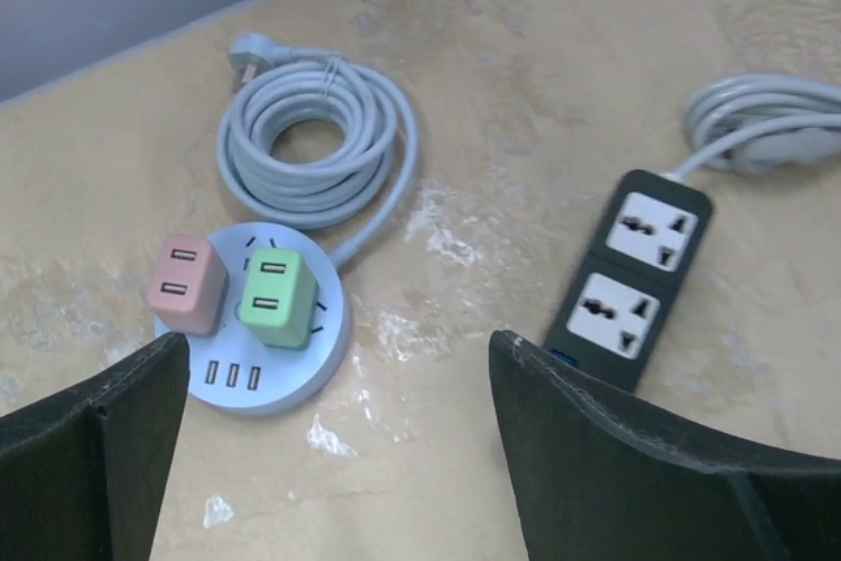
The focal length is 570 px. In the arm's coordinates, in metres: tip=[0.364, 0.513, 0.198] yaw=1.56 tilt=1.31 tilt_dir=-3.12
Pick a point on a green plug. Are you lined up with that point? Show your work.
Green plug: at (282, 286)
Going straight down, the gripper lands at: (376, 438)
Offset right in the image: about -0.039 m
Offset up in the image: about 0.060 m
Image right, in the arm's axes = (cos(yaw), sin(yaw)) = (cos(1.56), sin(1.56)) = (0.011, 1.000)
Image up, in the arm's axes = (-sin(yaw), cos(yaw)) = (-1.000, 0.011)
Move = offset right * image right + offset up * image up = -0.039 * (0.011, 1.000) + 0.060 * (-1.000, 0.011) = (-0.060, -0.038) m
Target = tip + move = (0.364, 0.513) + (-0.060, -0.038) = (0.304, 0.475) m
Length of the move = sqrt((-0.060)^2 + (-0.038)^2) = 0.071 m
Lined up (within 0.02 m)? 0.071 >= 0.02, so no
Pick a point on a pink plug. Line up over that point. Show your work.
Pink plug: at (185, 294)
Going straight down, the gripper lands at: (376, 438)
Offset right in the image: about -0.085 m
Offset up in the image: about 0.057 m
Image right, in the arm's axes = (cos(yaw), sin(yaw)) = (cos(1.56), sin(1.56)) = (0.011, 1.000)
Image up, in the arm's axes = (-sin(yaw), cos(yaw)) = (-1.000, 0.011)
Move = offset right * image right + offset up * image up = -0.085 * (0.011, 1.000) + 0.057 * (-1.000, 0.011) = (-0.058, -0.084) m
Target = tip + move = (0.364, 0.513) + (-0.058, -0.084) = (0.306, 0.429) m
Length of the move = sqrt((-0.058)^2 + (-0.084)^2) = 0.102 m
Lined up before the move (within 0.02 m)? 0.102 >= 0.02, so no
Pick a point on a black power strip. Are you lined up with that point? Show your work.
Black power strip: at (646, 240)
Going straight down, the gripper lands at: (376, 438)
Offset right in the image: about 0.143 m
Offset up in the image: about 0.089 m
Image right, in the arm's axes = (cos(yaw), sin(yaw)) = (cos(1.56), sin(1.56)) = (0.011, 1.000)
Image up, in the arm's axes = (-sin(yaw), cos(yaw)) = (-1.000, 0.011)
Move = offset right * image right + offset up * image up = 0.143 * (0.011, 1.000) + 0.089 * (-1.000, 0.011) = (-0.087, 0.144) m
Target = tip + move = (0.364, 0.513) + (-0.087, 0.144) = (0.277, 0.657) m
Length of the move = sqrt((-0.087)^2 + 0.144^2) = 0.168 m
Lined up (within 0.02 m)? 0.168 >= 0.02, so no
